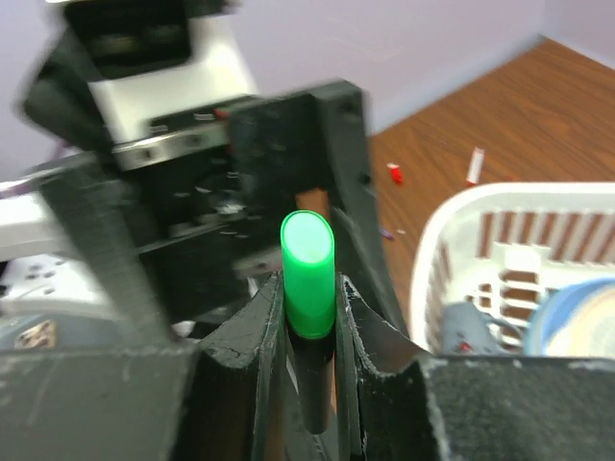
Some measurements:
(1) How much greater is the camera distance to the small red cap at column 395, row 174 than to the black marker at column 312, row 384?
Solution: approximately 0.524 metres
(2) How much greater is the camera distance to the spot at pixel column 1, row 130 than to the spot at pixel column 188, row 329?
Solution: approximately 0.079 metres
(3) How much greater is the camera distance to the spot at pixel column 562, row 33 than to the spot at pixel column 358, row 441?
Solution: approximately 0.662 metres
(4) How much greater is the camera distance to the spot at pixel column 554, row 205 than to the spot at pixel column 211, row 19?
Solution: approximately 0.261 metres
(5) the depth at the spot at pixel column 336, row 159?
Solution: approximately 0.163 metres
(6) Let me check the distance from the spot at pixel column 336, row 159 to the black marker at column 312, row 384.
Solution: approximately 0.092 metres
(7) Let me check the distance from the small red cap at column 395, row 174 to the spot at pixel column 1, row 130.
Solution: approximately 0.608 metres
